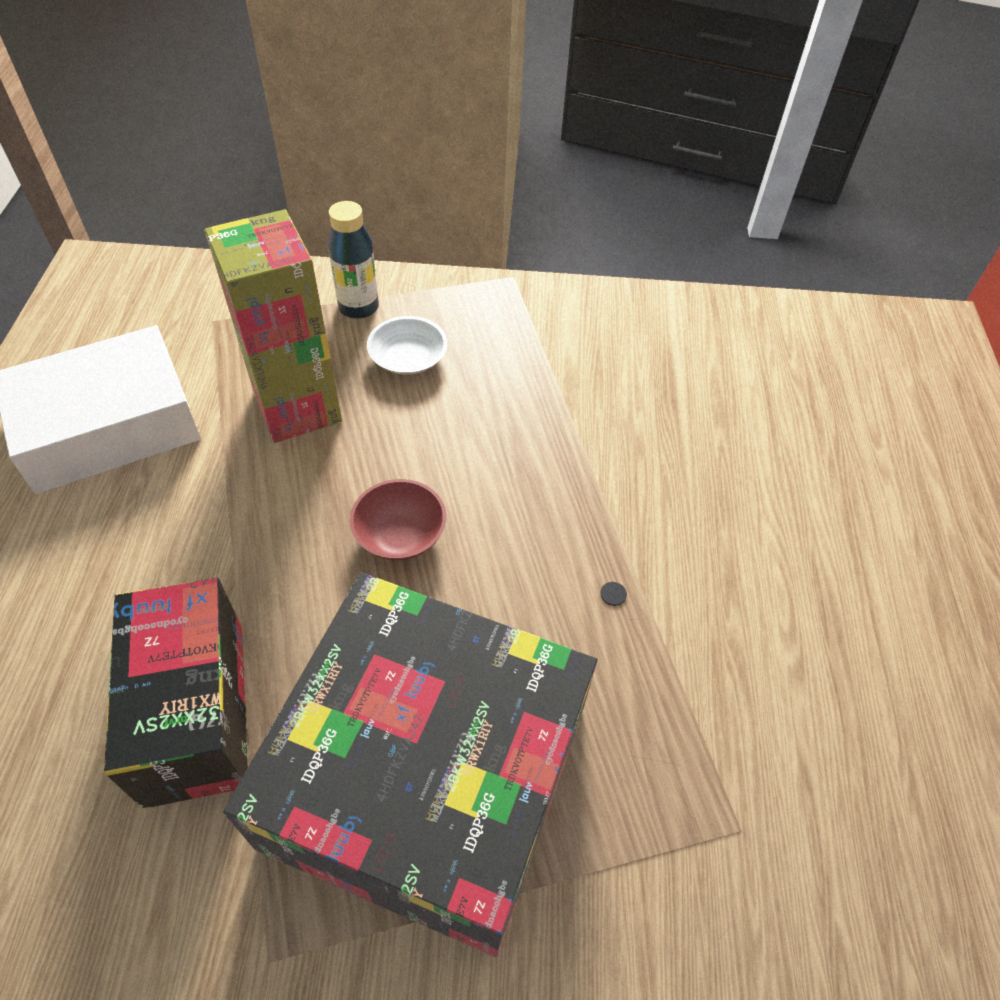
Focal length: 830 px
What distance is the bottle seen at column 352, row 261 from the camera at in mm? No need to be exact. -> I'd estimate 792 mm.
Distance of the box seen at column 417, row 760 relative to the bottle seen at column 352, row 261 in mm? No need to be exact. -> 492 mm or so.
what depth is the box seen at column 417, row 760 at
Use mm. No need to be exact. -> Roughly 495 mm.
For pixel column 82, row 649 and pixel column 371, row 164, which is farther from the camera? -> Pixel column 371, row 164 is farther.
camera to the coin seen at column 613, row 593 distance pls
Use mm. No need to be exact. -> The camera is 666 mm from the coin seen at column 613, row 593.
